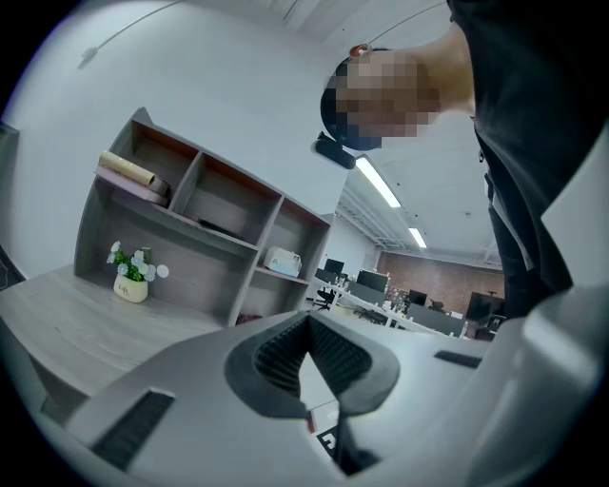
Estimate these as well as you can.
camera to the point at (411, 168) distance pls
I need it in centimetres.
approx. 168.4 centimetres
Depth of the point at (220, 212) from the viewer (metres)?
approx. 0.483 metres
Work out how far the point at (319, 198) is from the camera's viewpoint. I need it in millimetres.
approx. 710 millimetres
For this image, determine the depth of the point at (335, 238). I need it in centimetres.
approx. 372.9 centimetres
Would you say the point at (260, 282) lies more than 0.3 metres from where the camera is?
yes
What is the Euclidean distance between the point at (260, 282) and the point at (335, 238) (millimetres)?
approx. 3305 millimetres
